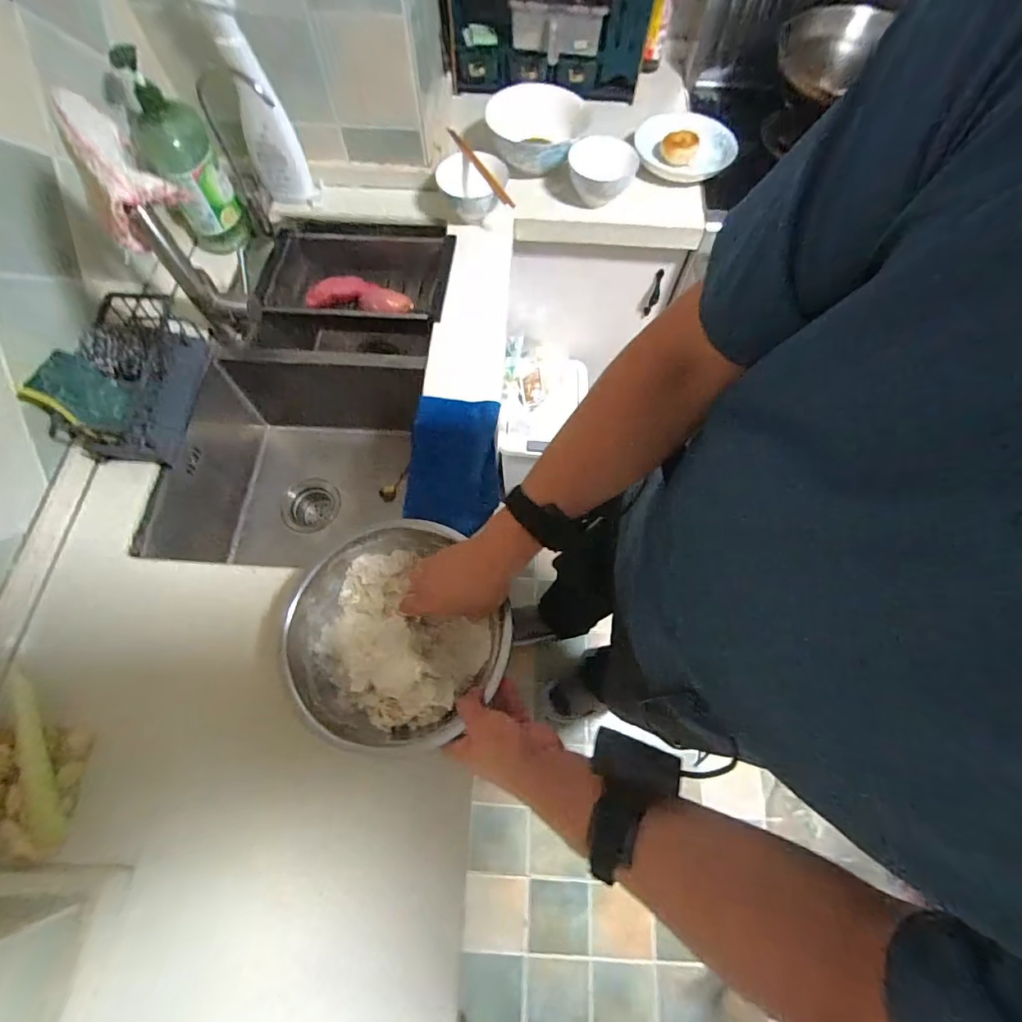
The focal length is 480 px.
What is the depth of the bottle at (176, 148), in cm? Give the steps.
Edge pixels: (122, 42), (225, 253)
True span: about 37.6 cm
Apparent span = sqrt((225 - 122)^2 + (253 - 42)^2) = 235 px
Distance from the camera = focal length * true span / apparent span = 480 * 37.6 / 235 = 76.8 cm
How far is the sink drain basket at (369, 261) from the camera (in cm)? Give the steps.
Edge pixels: (263, 266), (448, 277)
True span: about 34.8 cm
Apparent span = sqrt((448 - 263)^2 + (277 - 266)^2) = 185 px
Distance from the camera = focal length * true span / apparent span = 480 * 34.8 / 185 = 90.3 cm
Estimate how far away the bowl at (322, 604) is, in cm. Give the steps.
Edge pixels: (394, 520), (394, 751)
True span: about 27.2 cm
Apparent span = 751 - 520 = 231 px
Distance from the camera = focal length * true span / apparent span = 480 * 27.2 / 231 = 56.5 cm
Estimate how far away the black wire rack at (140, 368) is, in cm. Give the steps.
Edge pixels: (164, 296), (105, 460)
True span: about 25.6 cm
Apparent span = sqrt((164 - 105)^2 + (460 - 296)^2) = 174 px
Distance from the camera = focal length * true span / apparent span = 480 * 25.6 / 174 = 70.6 cm
